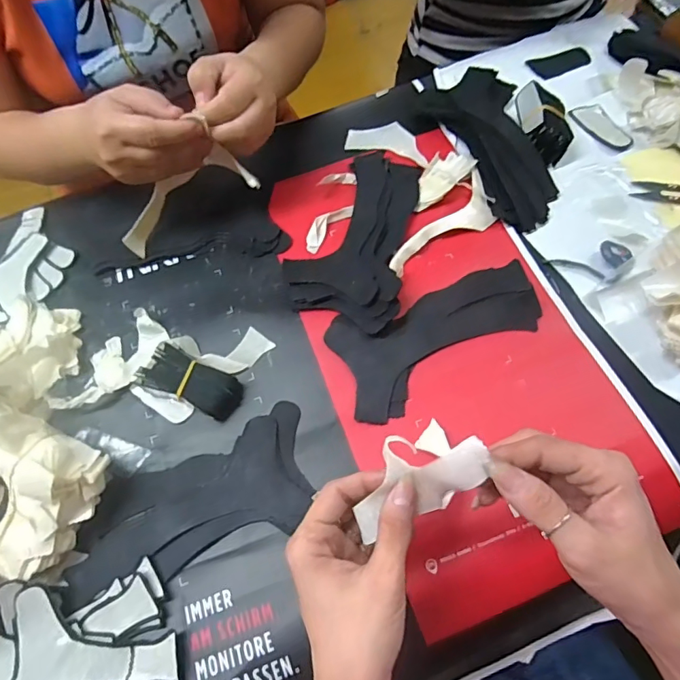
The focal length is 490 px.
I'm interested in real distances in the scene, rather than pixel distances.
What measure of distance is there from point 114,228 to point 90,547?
30.9 centimetres

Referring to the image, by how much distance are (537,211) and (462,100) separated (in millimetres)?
149

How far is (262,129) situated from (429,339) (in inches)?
9.48

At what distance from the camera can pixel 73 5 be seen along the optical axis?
462mm

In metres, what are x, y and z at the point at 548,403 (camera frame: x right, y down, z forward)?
(0.176, 0.054, 0.412)

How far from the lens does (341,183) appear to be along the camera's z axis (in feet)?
1.715

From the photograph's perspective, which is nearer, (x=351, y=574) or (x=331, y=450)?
(x=351, y=574)

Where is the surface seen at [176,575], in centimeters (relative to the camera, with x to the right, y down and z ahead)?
(-12.7, 18.3, 38.0)

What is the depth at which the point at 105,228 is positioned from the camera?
1.679ft

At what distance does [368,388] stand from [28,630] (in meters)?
0.307

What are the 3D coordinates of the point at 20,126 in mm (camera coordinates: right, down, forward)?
(-313, -209, 478)

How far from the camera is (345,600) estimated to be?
25.8cm

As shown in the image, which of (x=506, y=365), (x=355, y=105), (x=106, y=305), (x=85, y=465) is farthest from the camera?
(x=355, y=105)

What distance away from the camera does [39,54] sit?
47.7 cm

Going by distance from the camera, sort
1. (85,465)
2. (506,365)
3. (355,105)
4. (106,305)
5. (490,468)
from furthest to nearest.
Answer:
(355,105) > (106,305) > (506,365) > (85,465) > (490,468)

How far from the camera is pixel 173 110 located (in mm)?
405

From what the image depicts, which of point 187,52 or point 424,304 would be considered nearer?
point 424,304

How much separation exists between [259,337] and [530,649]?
1.219 ft

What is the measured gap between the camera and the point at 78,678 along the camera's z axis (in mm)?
345

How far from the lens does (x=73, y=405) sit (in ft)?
1.375

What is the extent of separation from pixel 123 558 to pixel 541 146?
1.748 feet

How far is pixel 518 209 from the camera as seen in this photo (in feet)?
1.568

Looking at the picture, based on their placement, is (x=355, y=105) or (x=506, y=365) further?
(x=355, y=105)
